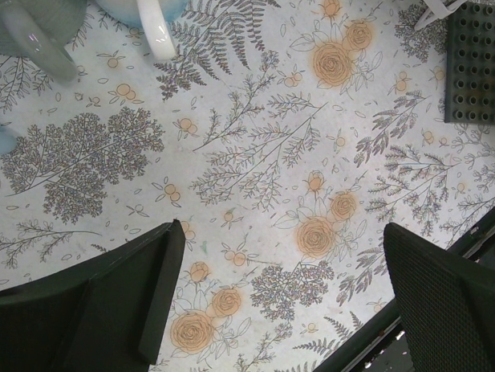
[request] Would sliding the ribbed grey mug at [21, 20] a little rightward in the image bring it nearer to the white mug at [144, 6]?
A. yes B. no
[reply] A. yes
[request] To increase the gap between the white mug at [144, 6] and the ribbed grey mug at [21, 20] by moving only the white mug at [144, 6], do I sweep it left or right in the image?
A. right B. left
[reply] A. right
